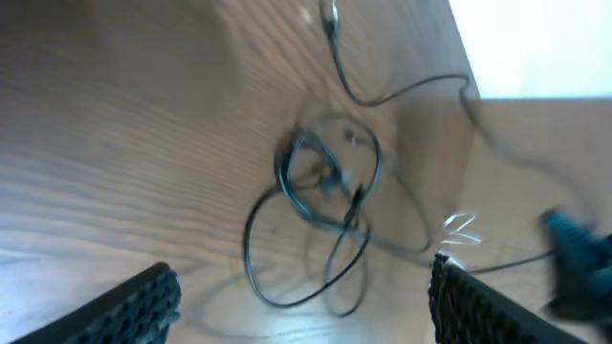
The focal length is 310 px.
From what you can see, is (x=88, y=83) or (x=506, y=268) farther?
(x=506, y=268)

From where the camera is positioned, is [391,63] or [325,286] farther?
[391,63]

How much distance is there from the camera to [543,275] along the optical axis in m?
0.749

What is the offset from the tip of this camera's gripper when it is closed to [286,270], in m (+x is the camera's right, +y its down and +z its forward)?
(-0.023, 0.073, 0.240)

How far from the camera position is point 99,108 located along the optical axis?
18.0 centimetres

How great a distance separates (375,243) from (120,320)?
0.468 m

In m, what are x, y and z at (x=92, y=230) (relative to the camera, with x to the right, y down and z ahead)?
(-0.131, 0.035, 0.186)

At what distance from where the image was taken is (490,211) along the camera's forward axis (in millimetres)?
850

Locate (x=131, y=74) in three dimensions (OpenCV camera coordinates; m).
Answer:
(-0.110, -0.061, 0.191)

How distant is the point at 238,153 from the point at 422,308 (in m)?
0.718

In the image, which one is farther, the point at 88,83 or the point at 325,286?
the point at 325,286

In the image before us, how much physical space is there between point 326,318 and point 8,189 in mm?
367

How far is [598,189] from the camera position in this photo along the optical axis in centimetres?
72.4

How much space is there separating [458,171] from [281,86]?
28.54 inches

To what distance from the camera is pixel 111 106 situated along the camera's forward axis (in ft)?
0.607

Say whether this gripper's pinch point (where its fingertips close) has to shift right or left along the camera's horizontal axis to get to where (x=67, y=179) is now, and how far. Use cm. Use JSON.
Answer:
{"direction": "left", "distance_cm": 13.5}

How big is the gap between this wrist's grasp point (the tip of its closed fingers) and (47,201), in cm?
16.0

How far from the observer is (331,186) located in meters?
0.382

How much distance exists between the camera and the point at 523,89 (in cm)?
85.4

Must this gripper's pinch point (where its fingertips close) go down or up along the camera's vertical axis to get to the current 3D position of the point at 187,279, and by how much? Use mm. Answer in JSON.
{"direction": "down", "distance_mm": 50}

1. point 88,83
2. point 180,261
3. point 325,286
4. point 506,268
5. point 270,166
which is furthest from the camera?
point 506,268

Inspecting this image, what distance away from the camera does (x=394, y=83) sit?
18.87 inches

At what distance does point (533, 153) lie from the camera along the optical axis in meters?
0.820

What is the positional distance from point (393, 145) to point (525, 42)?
45.8cm

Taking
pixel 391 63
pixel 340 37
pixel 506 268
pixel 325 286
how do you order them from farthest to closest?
1. pixel 506 268
2. pixel 391 63
3. pixel 325 286
4. pixel 340 37

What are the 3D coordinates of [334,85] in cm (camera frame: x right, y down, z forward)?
(3.0, -10.0, 35.8)

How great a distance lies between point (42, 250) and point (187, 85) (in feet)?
0.432
